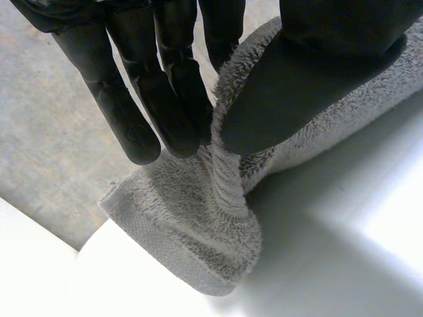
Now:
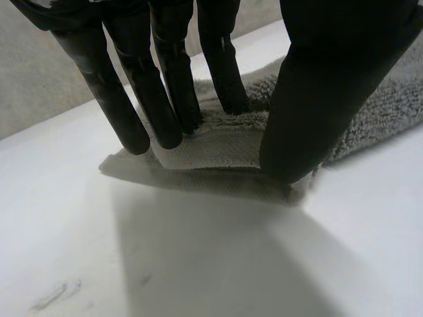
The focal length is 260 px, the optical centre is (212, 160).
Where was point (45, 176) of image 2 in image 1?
[156, 265]
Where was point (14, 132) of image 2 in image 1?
[103, 222]
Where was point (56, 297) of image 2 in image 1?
out of view
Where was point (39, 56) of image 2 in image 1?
[105, 152]
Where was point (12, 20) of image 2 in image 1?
[81, 132]
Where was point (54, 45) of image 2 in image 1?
[114, 139]
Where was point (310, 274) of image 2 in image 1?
out of view
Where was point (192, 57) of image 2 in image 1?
hidden
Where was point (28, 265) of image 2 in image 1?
out of view
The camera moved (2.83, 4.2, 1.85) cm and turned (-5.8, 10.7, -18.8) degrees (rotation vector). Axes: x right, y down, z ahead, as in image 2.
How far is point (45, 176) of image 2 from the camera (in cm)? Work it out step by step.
Match in image 1: (156, 265)
Lens distortion: small
Without the rotation = (156, 265) rotated by (5.8, -10.7, 18.8) degrees = (77, 210)
Disparity in y = 210 − 176 = 34 px
Pixels from centre = 210 − 160 = 50 px
Depth = (focal length × move down − pixels from centre × move ahead) ÷ disparity = (260 × 4.2 − 50 × 1.85) ÷ 34 = (1092 − 92.5) ÷ 34 = 999.5 ÷ 34 = 29.4 cm
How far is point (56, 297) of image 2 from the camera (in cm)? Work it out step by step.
Match in image 1: out of view, so can't triangulate
Depth ≈ 13.2 cm
